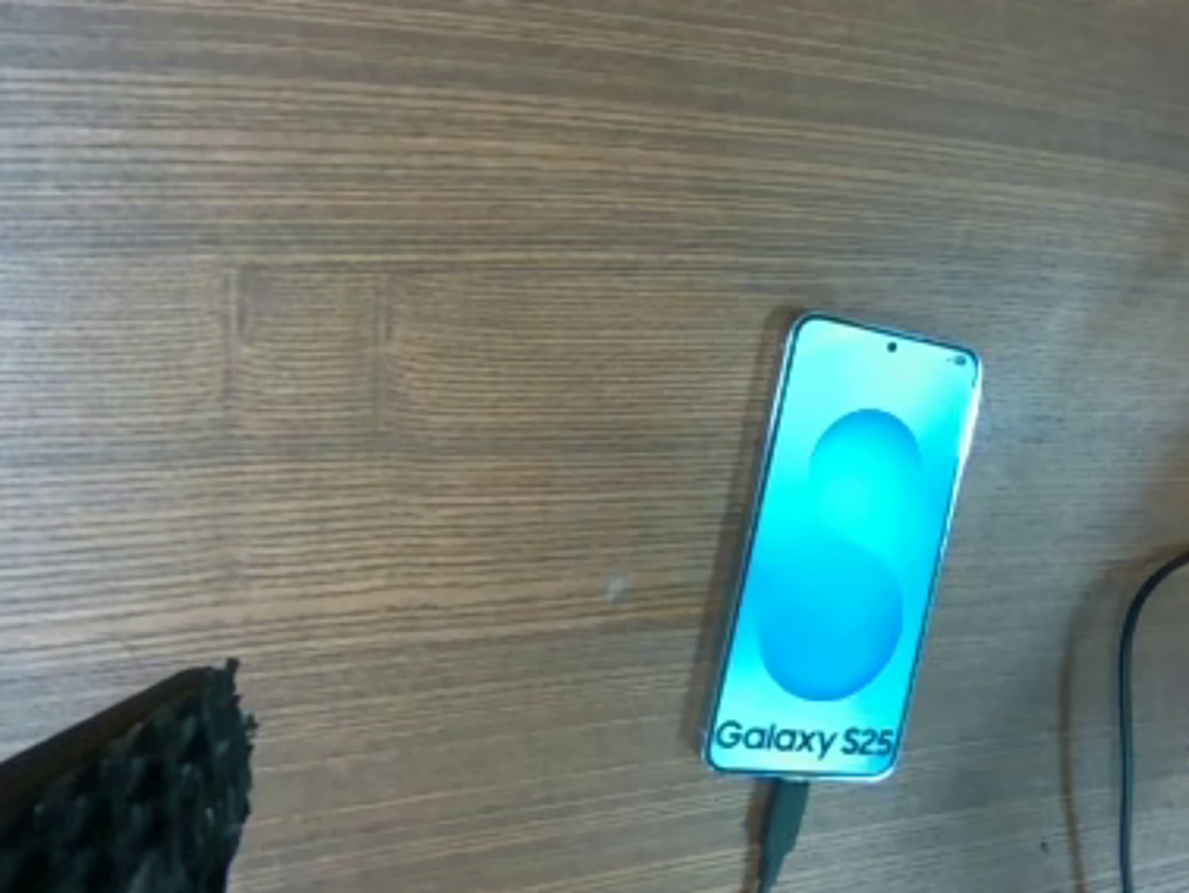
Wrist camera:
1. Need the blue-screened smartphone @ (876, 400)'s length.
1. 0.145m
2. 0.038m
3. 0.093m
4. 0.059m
1.
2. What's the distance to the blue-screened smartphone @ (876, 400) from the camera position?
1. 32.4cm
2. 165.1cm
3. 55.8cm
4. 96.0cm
1.
